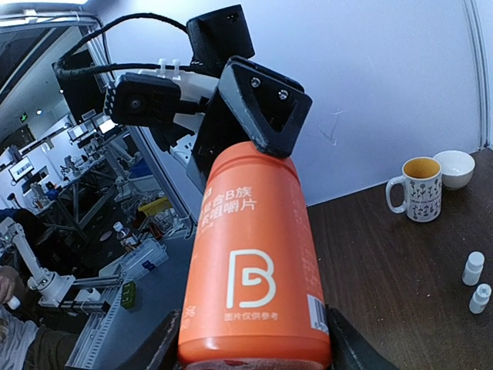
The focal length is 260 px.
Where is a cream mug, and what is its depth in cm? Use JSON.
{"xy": [418, 204], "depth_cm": 46.4}
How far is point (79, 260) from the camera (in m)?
2.591
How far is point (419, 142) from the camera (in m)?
0.647
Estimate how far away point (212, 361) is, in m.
0.063
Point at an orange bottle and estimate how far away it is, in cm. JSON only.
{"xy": [254, 315], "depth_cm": 6.8}
